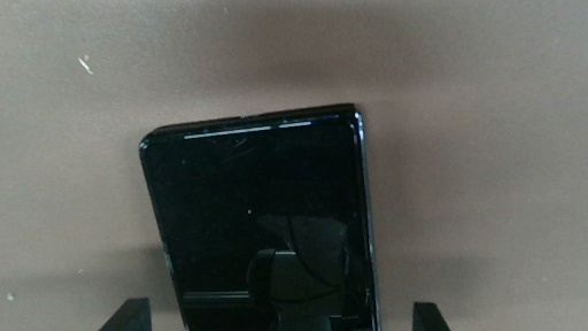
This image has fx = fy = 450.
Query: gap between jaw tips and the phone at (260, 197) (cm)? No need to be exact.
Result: 5 centimeters
